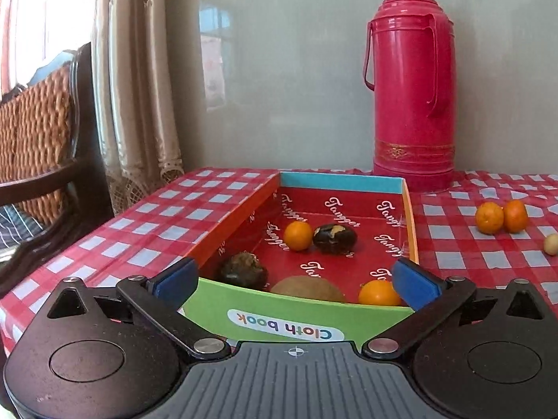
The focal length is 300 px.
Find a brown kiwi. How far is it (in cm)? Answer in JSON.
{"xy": [308, 288], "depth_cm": 17.2}
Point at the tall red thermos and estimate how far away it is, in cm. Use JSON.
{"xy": [412, 84], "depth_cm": 37.0}
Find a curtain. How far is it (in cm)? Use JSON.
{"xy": [137, 53], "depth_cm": 52.2}
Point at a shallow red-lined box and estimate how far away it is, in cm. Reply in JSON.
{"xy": [289, 315], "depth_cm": 15.3}
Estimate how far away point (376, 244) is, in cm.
29.1
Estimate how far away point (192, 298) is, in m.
0.17
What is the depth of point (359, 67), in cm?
51.2
